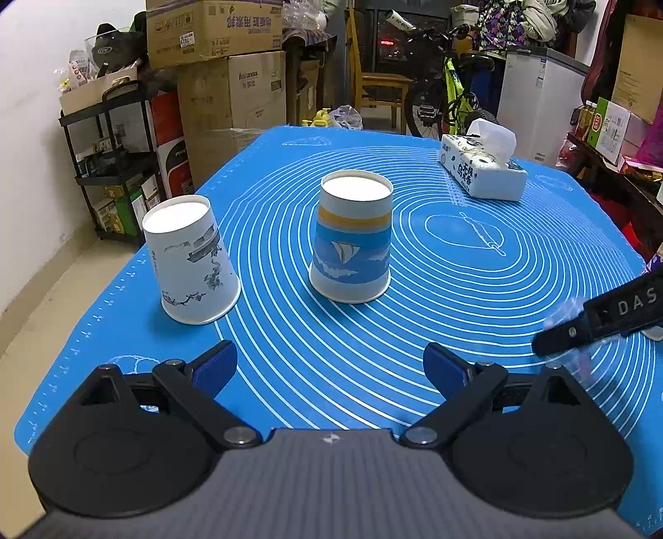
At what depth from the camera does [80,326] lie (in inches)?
7.68

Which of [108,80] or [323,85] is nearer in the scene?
[108,80]

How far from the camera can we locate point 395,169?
0.426 metres

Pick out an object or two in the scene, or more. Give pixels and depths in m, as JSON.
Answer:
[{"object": "tissue pack", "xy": [483, 170], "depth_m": 0.343}, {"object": "blue ringed silicone mat", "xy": [456, 265], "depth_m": 0.267}, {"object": "stacked cardboard boxes", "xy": [232, 89], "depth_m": 0.796}, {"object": "sailboat-printed paper cup", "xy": [352, 236], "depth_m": 0.200}]

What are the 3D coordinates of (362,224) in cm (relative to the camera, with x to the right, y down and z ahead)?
(1.9, -2.9, 19.5)

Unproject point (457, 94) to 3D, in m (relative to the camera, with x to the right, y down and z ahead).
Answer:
(0.520, -0.728, 1.058)

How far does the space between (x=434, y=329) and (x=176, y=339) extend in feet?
0.612

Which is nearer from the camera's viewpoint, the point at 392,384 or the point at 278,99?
the point at 392,384

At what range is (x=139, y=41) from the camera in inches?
25.33

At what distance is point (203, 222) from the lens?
181 millimetres

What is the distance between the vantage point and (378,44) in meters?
2.279

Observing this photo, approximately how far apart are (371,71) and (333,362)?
3063 millimetres

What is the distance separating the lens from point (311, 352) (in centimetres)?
19.8

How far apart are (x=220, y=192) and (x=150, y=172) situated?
803 mm

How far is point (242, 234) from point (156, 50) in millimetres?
857

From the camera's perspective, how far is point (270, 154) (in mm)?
466

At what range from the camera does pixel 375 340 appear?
8.10 inches

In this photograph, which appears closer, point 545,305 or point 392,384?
point 392,384
